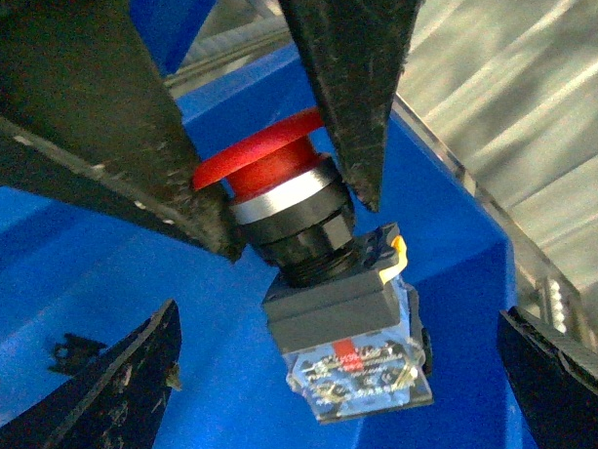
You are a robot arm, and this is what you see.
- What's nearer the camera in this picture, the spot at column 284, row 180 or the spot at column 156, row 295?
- The nearer one is the spot at column 284, row 180.
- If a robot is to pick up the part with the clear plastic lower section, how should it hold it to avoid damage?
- Grip it gently but firmly by its sturdy upper body, without squeezing the clear plastic section.
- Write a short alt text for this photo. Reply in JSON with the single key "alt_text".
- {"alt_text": "Close-up of dark gripper fingers around a push-button switch, with a blue bin behind it."}
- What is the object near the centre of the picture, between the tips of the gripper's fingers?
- It is a push-button switch with a red top, a silver collar and a dark body.
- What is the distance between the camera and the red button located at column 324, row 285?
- The camera is 9.0 cm from the red button located at column 324, row 285.
